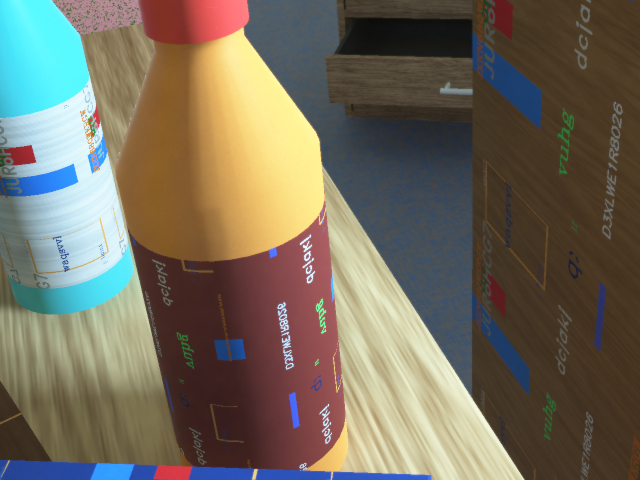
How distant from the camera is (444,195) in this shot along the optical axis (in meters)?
1.872

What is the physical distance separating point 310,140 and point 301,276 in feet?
0.137

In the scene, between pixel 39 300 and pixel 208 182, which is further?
pixel 39 300

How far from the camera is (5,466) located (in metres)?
0.272

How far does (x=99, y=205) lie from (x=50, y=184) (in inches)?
1.08

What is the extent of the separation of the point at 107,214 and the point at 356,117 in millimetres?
1738

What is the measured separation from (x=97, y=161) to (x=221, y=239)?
167mm

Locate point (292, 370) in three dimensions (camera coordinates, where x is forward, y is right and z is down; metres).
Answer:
(0.323, -0.009, 0.042)

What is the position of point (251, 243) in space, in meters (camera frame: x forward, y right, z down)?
(0.292, -0.020, 0.001)

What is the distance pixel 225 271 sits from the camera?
0.295 metres

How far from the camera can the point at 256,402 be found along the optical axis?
32.5cm

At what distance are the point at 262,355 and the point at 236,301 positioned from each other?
0.92 inches

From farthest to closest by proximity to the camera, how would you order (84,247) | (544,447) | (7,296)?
(544,447) → (7,296) → (84,247)

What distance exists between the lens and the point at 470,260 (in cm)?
169.6

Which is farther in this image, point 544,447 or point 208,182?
point 544,447

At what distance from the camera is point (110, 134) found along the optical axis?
1.985ft

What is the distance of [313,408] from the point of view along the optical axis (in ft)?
1.109

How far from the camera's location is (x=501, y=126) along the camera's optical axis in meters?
0.849

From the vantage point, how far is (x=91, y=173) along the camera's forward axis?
0.435 metres

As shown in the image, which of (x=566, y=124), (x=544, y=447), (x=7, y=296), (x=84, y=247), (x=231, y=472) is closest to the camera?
(x=231, y=472)

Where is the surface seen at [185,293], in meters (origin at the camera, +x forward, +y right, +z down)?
(0.302, -0.041, 0.016)

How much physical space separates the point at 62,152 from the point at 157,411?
0.115 meters

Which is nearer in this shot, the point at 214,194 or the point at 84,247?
the point at 214,194
